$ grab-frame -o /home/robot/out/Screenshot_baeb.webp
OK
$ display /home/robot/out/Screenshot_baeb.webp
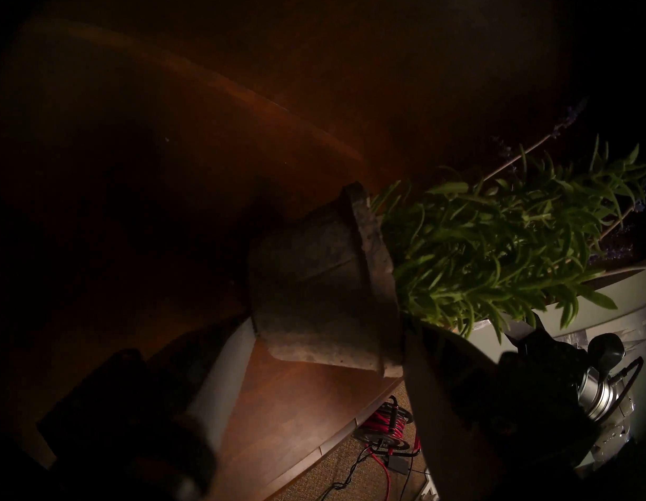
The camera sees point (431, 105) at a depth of 29 cm.
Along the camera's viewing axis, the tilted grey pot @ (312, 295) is 10 cm out.
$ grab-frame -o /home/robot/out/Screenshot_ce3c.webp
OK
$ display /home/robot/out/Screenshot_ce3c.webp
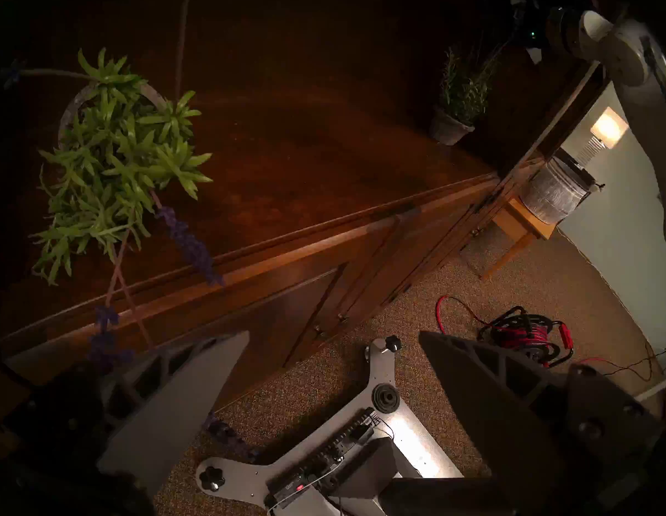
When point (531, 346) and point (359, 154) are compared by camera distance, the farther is point (531, 346).
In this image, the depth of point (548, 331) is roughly 110 cm.
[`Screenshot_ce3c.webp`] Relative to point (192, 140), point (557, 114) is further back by 16 cm.
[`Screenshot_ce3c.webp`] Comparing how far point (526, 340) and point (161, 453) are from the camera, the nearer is point (161, 453).
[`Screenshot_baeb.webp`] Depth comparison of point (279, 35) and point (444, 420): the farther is point (279, 35).
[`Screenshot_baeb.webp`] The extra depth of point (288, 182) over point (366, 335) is 11 cm.
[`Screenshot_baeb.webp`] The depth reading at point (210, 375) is 8 cm.
